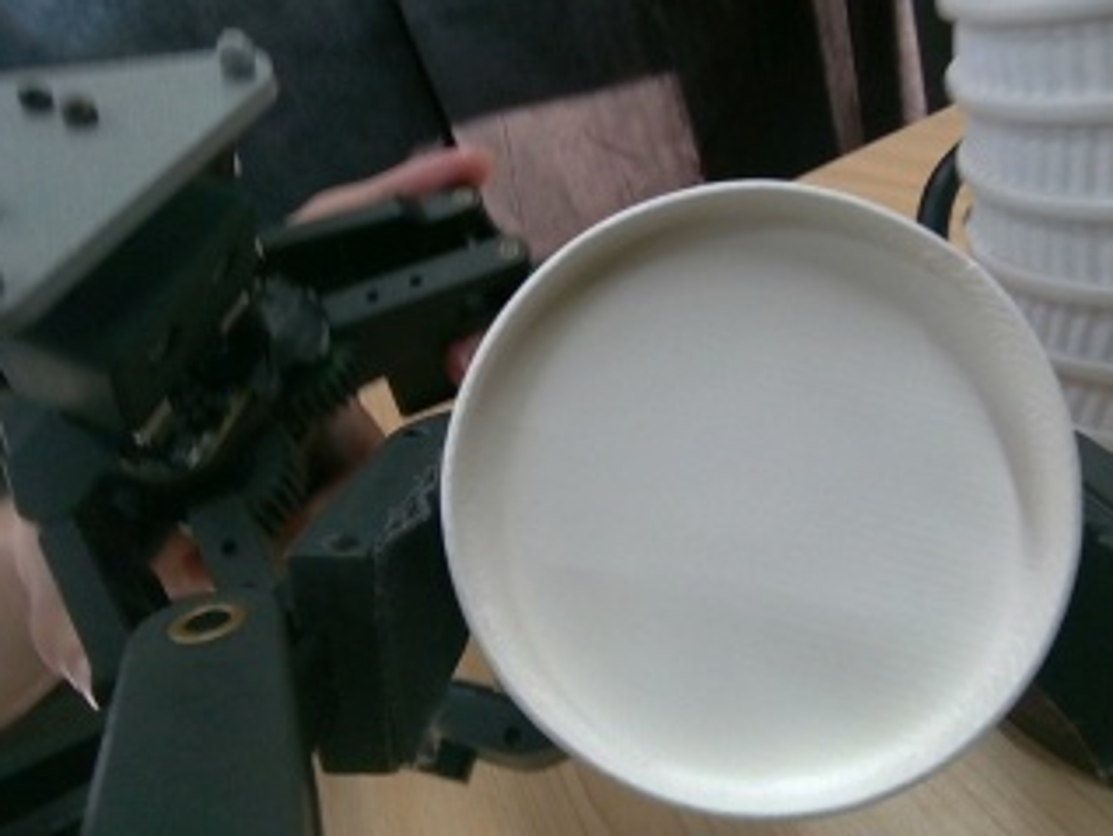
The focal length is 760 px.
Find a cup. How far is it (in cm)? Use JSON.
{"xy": [764, 505], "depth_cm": 7.2}
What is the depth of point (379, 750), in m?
0.07
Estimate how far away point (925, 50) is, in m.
1.43
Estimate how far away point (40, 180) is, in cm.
11.4
